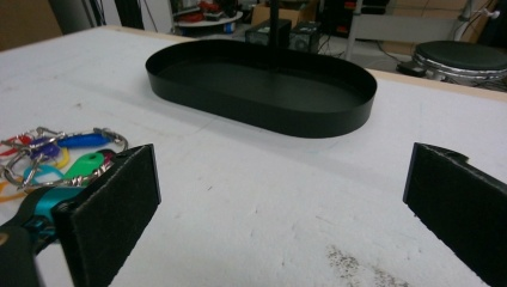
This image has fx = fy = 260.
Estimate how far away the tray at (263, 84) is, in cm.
32.1
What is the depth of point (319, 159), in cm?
23.4
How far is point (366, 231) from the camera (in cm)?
17.7
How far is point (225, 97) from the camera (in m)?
0.271
